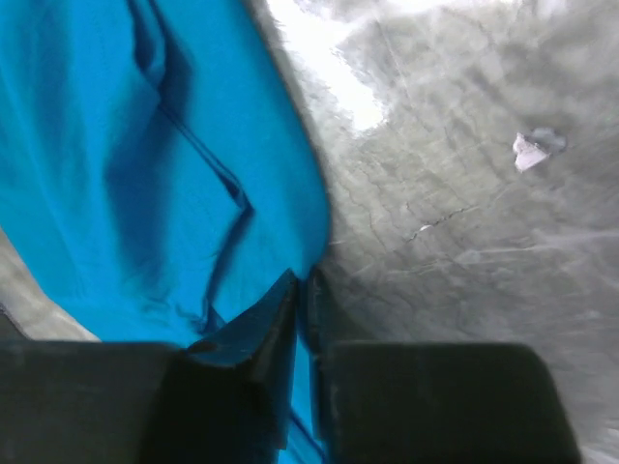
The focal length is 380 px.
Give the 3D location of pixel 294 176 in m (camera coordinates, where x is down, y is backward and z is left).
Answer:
(-0.018, -0.129, 0.008)

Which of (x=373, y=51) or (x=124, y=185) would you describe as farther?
(x=124, y=185)

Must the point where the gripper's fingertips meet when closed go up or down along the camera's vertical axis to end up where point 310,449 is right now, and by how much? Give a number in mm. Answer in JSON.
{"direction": "down", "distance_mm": 85}

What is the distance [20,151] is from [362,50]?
17.4 centimetres

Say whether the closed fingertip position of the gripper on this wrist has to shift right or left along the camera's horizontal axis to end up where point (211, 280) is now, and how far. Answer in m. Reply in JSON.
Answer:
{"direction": "left", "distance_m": 0.040}

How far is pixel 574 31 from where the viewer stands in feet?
0.282

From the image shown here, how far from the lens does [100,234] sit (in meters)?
0.156

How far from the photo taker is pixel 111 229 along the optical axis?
150 millimetres

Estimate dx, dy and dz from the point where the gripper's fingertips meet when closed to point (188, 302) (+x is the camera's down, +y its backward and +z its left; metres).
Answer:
(0.014, -0.021, 0.053)

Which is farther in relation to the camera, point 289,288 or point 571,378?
point 289,288

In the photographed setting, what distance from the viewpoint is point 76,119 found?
0.144 m

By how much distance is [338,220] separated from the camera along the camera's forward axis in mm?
136

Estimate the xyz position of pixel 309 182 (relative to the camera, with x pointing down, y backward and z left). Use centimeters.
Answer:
(-1.6, -13.0, 0.3)

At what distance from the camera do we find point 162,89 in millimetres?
135

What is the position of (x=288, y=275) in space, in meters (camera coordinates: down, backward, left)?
(0.016, -0.137, 0.010)

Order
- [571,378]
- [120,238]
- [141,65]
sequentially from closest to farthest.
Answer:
[571,378]
[141,65]
[120,238]

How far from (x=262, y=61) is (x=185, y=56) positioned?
2.8 cm

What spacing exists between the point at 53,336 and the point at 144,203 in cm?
24.5

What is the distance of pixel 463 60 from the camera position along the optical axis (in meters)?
0.098

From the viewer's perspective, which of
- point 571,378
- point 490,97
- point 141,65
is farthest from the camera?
point 141,65

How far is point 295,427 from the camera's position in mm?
176

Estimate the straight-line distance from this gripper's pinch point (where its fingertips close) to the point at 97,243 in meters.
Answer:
0.090

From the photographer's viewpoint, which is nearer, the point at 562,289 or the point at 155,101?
the point at 562,289

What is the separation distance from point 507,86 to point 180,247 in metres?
0.133

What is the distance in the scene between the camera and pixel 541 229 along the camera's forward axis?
0.106 metres

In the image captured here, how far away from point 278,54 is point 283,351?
0.092 m

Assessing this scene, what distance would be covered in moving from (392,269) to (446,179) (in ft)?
0.124
